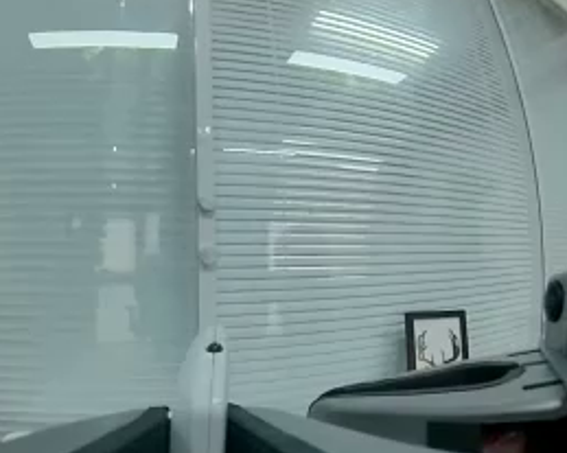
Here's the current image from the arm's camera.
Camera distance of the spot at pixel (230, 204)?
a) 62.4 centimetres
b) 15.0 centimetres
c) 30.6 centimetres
a
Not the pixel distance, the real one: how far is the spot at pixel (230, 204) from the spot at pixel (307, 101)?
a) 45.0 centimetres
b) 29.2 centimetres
b
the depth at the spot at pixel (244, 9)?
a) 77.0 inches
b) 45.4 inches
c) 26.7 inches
c
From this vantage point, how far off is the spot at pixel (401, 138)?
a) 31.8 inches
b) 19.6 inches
a
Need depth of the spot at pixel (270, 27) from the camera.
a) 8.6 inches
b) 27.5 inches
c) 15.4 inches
b
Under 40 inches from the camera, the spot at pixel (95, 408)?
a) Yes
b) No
a
